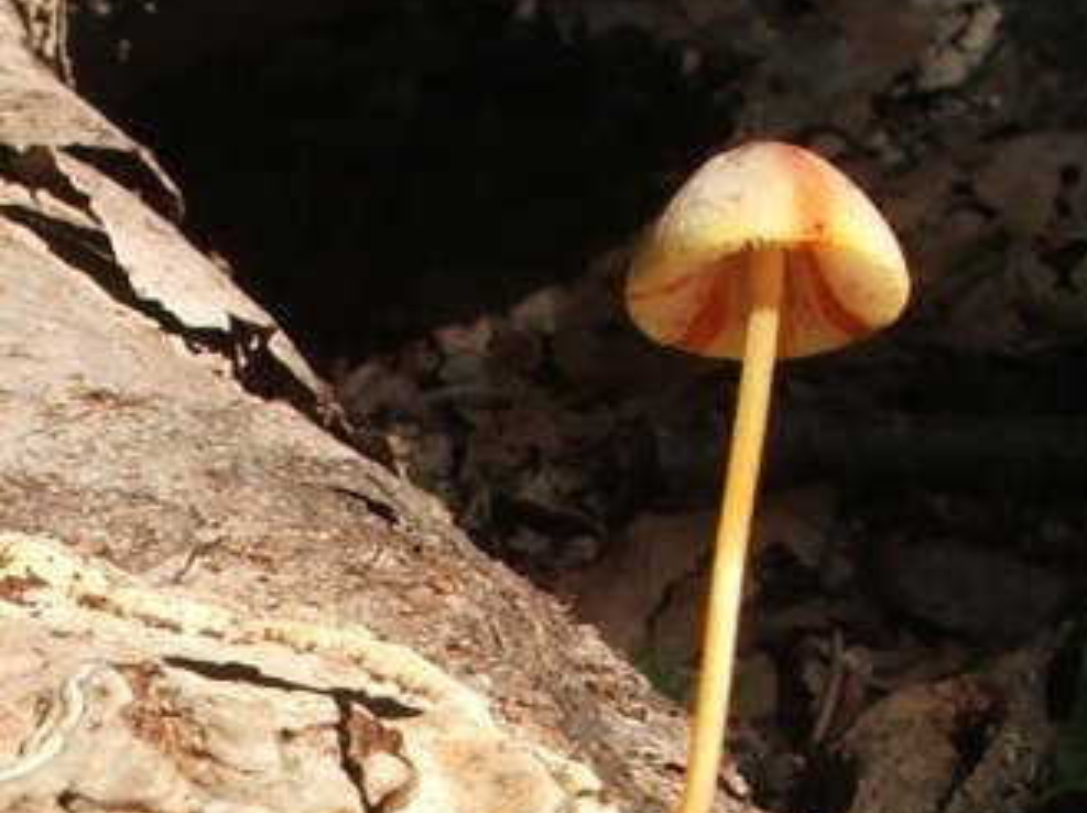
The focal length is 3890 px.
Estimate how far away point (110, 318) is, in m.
0.326
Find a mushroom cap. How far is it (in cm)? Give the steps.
Location: (745, 219)
Opposite edges: (629, 269), (900, 249)
Apparent size = √((900 - 629)² + (269 - 249)²) = 272 px
Actual size ≈ 1.8 cm
Depth = focal length × actual size / apparent size = 3890 × 1.8 / 272 = 25.7 cm
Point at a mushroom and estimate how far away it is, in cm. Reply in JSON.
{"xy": [758, 312], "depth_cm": 25.7}
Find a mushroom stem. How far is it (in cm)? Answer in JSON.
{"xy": [698, 781], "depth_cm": 24.4}
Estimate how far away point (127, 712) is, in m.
0.241
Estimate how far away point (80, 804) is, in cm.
23.2
